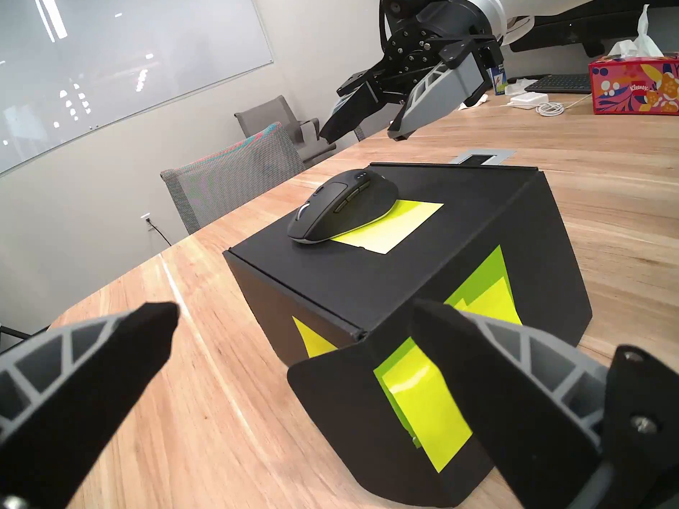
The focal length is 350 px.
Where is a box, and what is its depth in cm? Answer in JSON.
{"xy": [630, 86], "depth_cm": 61.3}
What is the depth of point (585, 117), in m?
0.725
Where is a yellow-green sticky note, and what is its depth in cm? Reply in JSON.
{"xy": [387, 232], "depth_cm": 27.6}
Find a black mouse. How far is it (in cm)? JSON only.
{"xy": [355, 197], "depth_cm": 29.9}
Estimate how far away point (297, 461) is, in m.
0.284
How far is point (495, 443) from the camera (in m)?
0.071
